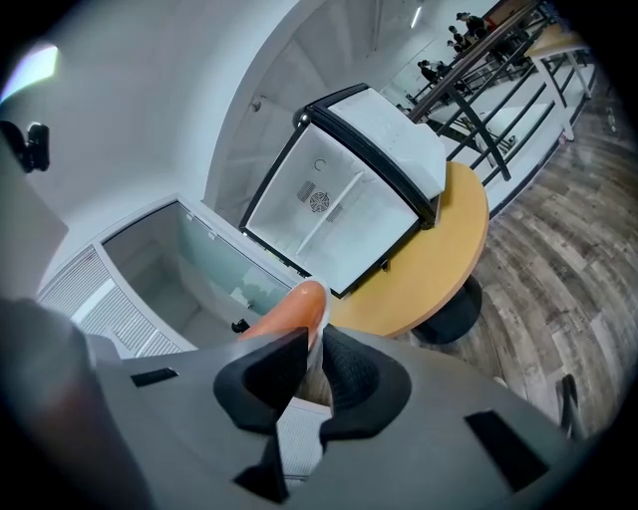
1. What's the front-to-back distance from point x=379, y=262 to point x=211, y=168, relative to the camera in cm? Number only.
70.5
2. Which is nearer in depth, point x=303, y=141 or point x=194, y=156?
point x=303, y=141
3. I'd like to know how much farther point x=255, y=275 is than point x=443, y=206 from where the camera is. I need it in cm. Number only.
119.0
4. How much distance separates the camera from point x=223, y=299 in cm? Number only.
203.9
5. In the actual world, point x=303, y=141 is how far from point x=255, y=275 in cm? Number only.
147.9
